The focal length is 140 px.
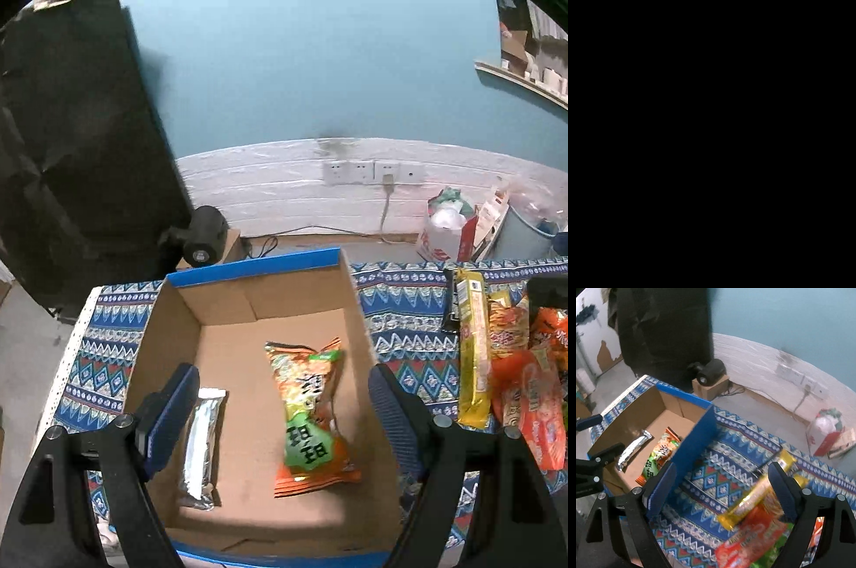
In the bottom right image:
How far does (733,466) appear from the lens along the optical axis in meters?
0.314

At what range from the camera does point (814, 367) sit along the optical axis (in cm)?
52.5

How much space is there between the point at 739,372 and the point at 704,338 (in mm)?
357

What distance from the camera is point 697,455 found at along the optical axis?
0.324 meters

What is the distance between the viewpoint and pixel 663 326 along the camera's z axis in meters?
0.519

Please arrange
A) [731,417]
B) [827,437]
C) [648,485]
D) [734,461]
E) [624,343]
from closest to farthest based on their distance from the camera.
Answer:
[648,485]
[734,461]
[731,417]
[827,437]
[624,343]

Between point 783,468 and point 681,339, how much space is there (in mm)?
811

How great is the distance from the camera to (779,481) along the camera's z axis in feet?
0.269

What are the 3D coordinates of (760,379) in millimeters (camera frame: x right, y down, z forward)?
(299, -326, 844)

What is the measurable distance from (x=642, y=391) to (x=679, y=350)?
0.367m

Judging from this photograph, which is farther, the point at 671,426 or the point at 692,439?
the point at 671,426

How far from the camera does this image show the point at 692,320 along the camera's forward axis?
613 millimetres

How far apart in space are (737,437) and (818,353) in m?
0.618

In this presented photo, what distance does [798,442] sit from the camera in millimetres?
748

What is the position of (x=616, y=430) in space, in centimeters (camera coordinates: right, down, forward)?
(-28.3, 0.6, 30.9)

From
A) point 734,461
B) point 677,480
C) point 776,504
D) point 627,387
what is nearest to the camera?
point 776,504

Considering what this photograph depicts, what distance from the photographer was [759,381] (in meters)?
0.861

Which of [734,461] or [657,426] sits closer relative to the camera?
[734,461]

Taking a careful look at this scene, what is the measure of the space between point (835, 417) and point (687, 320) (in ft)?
3.269

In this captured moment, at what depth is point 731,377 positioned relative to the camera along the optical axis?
1003 mm

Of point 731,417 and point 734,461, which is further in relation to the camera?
point 731,417

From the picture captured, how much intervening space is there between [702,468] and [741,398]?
76.3 cm

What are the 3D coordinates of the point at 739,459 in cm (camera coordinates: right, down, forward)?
(5.9, 7.7, 32.6)
